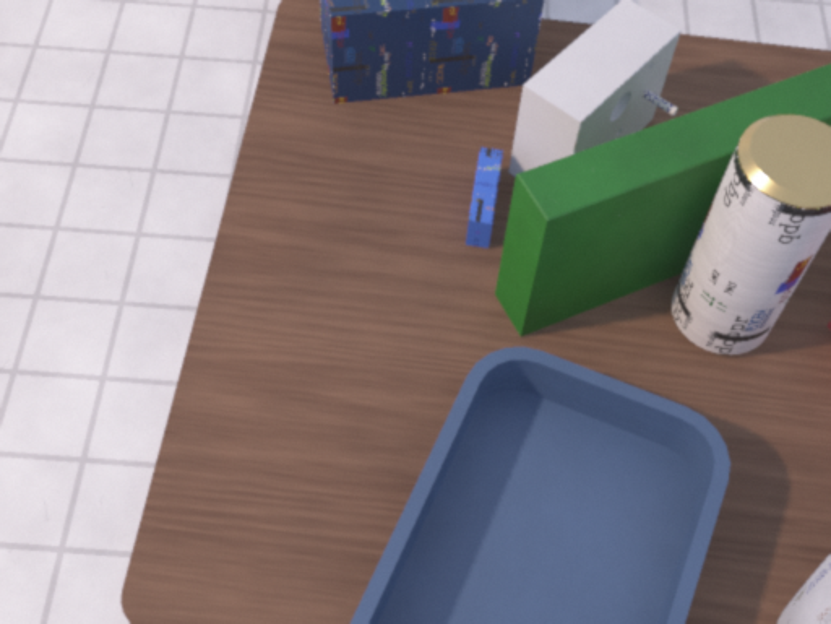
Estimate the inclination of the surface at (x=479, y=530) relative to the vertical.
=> ~90°.
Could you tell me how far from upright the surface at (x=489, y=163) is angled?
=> ~90°.
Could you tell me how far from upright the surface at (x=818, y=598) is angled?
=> ~1°.
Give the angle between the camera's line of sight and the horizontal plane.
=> ~58°.
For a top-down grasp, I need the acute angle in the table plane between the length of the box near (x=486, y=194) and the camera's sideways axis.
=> ~81°.
